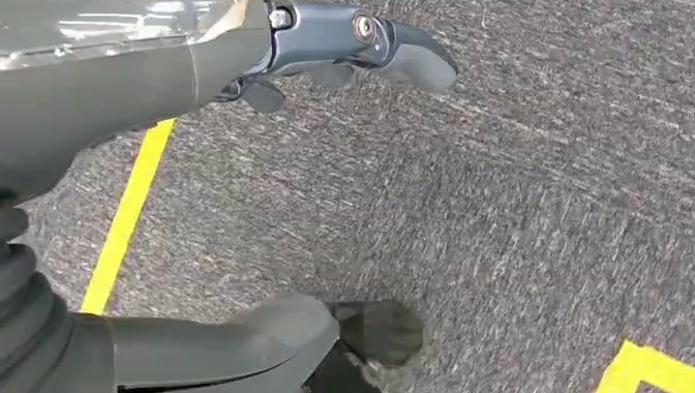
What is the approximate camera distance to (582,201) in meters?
0.61

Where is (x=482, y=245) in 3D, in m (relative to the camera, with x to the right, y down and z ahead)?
(0.185, 0.068, 0.623)

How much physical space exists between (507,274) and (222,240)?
1.347 ft

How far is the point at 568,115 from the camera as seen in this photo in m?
0.62

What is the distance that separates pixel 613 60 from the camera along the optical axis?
61.1 cm

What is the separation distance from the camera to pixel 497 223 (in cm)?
62.2

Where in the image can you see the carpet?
(522, 197)

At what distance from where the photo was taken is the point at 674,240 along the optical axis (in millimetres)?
590

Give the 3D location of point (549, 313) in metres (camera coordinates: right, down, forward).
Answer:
(0.270, 0.157, 0.607)

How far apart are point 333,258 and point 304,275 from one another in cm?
5.0

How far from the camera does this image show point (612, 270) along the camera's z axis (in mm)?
598

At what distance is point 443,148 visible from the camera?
2.091 ft

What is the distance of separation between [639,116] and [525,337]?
0.33 meters

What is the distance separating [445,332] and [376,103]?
33.6cm

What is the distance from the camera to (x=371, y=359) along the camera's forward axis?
0.62 meters
